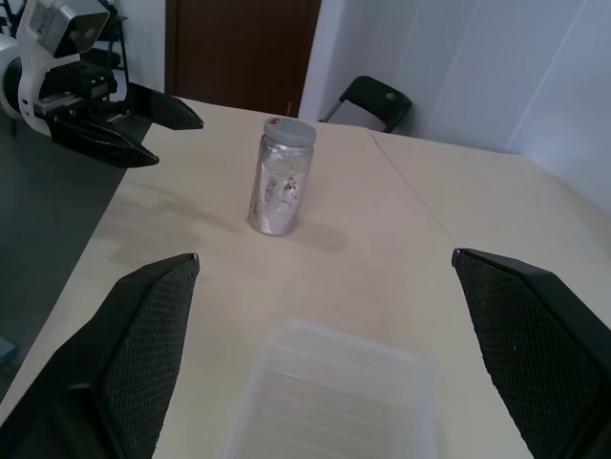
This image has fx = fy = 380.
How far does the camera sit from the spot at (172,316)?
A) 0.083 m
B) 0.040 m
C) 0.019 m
A
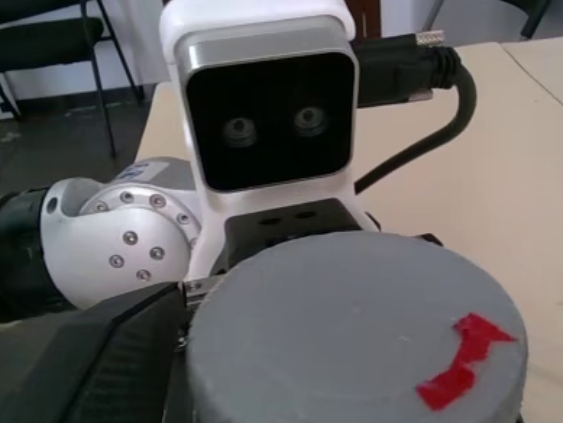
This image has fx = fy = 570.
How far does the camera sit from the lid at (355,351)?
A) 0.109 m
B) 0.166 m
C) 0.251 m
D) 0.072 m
D
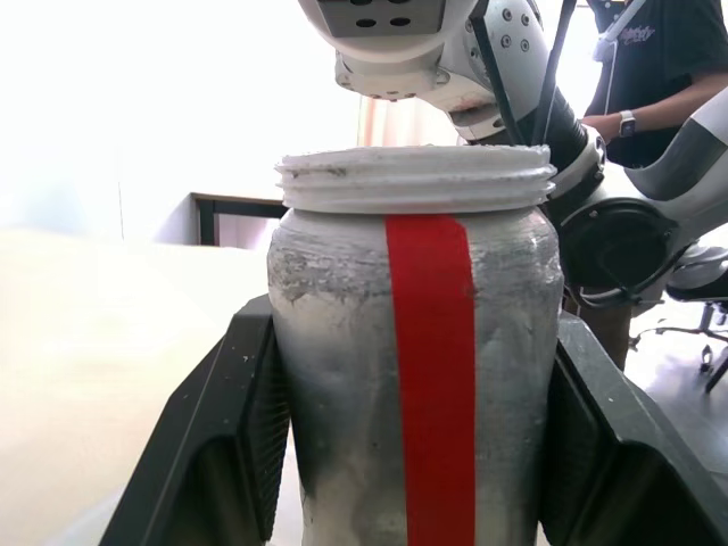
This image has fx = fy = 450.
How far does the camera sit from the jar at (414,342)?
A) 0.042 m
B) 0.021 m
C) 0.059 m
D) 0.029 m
C
